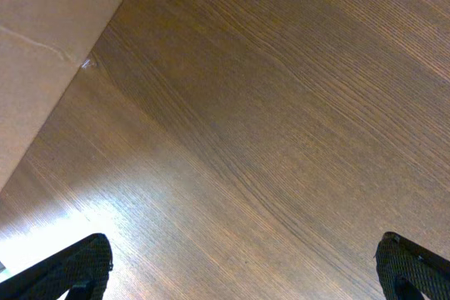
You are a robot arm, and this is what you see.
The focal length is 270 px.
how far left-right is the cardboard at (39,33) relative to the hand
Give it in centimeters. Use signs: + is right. -28
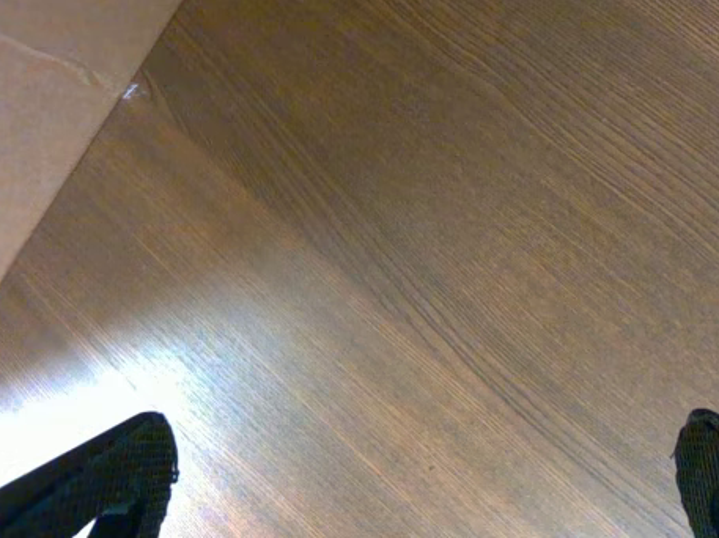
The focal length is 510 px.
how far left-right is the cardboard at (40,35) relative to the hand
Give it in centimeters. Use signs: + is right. -28
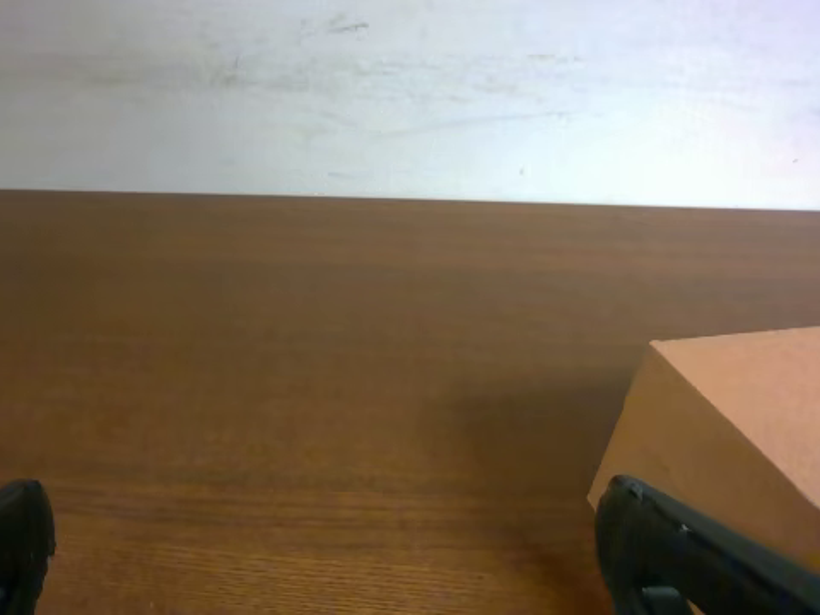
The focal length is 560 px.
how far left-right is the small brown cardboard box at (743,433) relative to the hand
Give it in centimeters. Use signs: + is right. 14
